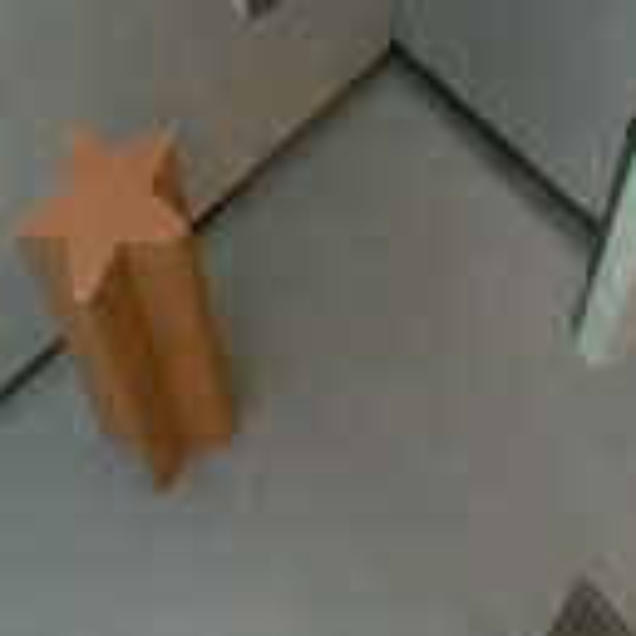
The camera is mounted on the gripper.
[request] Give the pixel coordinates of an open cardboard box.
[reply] open cardboard box not found
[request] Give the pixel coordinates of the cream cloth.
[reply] not in this picture
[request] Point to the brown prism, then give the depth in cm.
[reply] [130, 303], 25.1 centimetres
